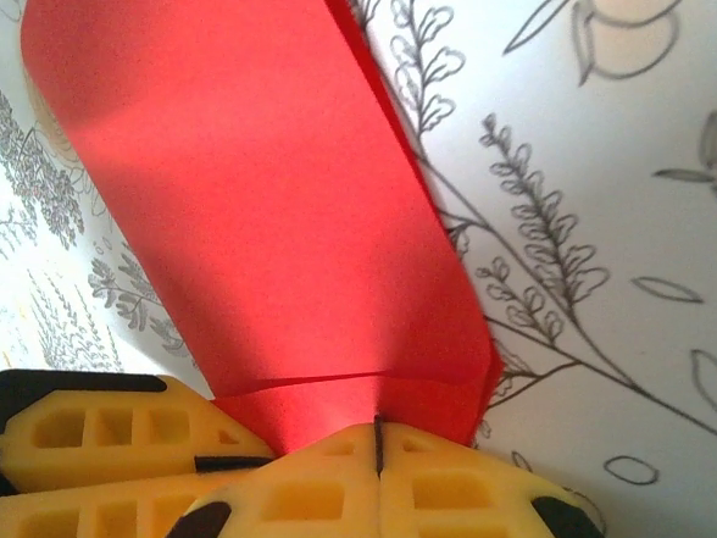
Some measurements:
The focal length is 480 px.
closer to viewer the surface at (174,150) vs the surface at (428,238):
the surface at (428,238)
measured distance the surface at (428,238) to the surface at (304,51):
3.4 centimetres
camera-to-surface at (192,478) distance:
11.3 centimetres
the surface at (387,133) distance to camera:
6.7 centimetres
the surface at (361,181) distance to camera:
7.4 centimetres
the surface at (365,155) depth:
7.1 centimetres
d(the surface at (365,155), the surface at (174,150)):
5.1 centimetres
